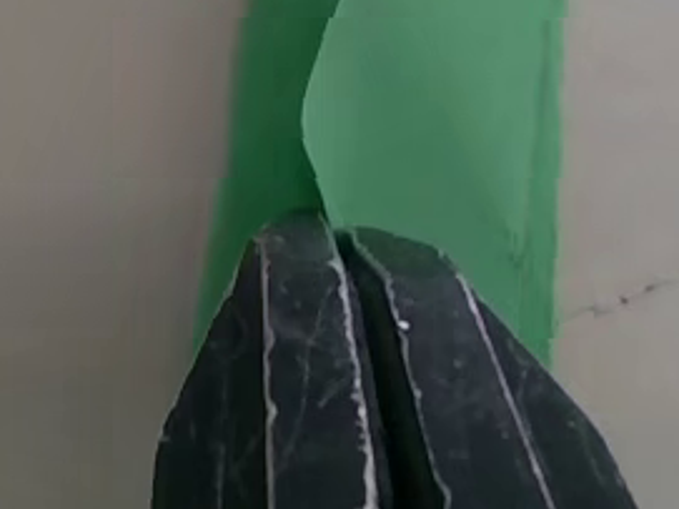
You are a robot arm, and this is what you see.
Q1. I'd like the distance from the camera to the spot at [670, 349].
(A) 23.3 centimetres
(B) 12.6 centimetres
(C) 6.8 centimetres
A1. (B) 12.6 centimetres

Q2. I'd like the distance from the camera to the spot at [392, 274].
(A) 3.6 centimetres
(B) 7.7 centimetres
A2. (B) 7.7 centimetres

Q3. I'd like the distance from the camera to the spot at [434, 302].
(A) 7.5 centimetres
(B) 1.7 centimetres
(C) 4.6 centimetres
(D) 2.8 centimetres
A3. (A) 7.5 centimetres

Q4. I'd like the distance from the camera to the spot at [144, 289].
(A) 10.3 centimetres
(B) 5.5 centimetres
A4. (A) 10.3 centimetres

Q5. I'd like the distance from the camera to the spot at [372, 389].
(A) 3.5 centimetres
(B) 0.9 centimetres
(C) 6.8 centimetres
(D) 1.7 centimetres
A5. (C) 6.8 centimetres

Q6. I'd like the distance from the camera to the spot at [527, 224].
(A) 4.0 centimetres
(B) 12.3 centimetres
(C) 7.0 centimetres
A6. (B) 12.3 centimetres

